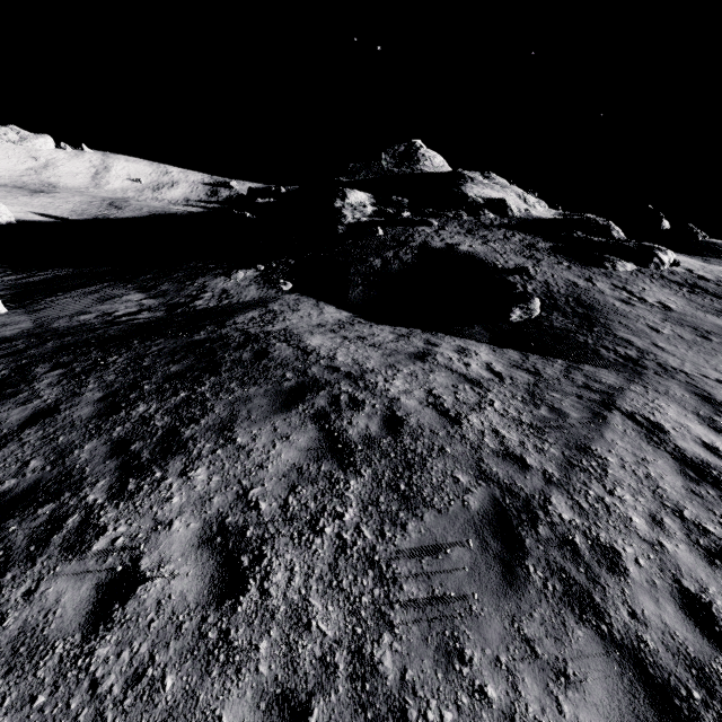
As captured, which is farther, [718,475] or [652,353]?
[652,353]

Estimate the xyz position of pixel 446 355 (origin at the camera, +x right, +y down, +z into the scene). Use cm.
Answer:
(232, -14, 985)

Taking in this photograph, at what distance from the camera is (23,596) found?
3311 mm

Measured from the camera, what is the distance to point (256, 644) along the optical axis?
3156 millimetres

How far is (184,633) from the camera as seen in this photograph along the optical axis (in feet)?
10.4

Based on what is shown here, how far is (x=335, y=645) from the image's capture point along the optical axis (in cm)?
321

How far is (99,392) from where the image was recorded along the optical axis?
6.76 metres

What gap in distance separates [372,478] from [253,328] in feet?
23.7

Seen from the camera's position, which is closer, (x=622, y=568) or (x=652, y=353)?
(x=622, y=568)

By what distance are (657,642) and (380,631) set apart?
8.71 feet

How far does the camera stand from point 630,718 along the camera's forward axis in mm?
2949

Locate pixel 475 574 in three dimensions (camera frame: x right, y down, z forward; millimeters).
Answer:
(1225, 2287, 3861)

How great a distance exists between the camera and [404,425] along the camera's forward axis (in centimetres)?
613

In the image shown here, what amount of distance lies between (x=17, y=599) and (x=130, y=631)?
1.13 meters

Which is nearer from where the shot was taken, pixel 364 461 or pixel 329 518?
pixel 329 518

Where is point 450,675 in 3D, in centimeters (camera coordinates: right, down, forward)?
(76, 267, 307)

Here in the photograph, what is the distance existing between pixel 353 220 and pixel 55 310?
21338 mm

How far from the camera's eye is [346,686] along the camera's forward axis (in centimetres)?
296

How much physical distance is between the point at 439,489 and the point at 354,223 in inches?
1068

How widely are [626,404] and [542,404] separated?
1.79 m

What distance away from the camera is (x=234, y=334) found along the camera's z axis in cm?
1019

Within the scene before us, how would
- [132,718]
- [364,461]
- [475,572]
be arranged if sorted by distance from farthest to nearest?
[364,461]
[475,572]
[132,718]

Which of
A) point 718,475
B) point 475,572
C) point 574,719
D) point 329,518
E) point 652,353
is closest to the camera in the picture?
point 574,719
